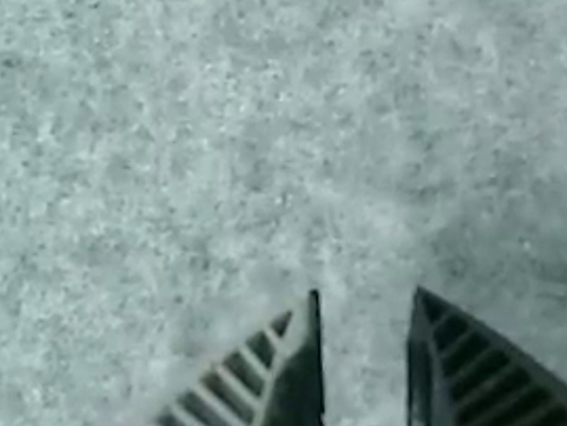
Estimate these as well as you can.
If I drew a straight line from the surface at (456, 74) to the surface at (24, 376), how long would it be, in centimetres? About 8.2 centimetres
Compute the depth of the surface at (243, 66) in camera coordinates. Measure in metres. About 0.148 metres
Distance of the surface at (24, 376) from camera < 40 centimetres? Yes
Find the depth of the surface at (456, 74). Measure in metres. About 0.136 metres
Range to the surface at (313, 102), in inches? About 5.6 inches
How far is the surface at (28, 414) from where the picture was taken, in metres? About 0.156 metres
